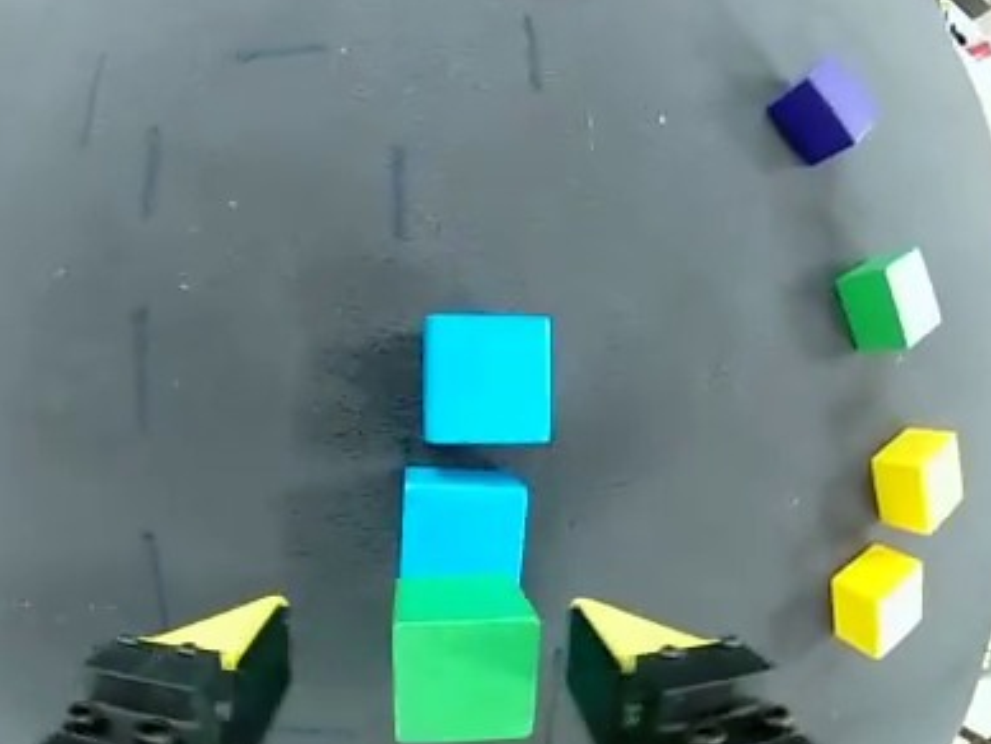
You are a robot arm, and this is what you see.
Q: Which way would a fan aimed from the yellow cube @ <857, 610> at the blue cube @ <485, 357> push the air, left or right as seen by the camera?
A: Left.
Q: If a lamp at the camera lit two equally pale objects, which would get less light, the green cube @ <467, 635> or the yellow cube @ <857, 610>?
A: The yellow cube.
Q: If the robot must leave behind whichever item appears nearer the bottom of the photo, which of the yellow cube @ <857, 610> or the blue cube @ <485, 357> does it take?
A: The blue cube.
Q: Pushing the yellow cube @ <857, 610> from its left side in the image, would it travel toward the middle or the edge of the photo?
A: The edge.
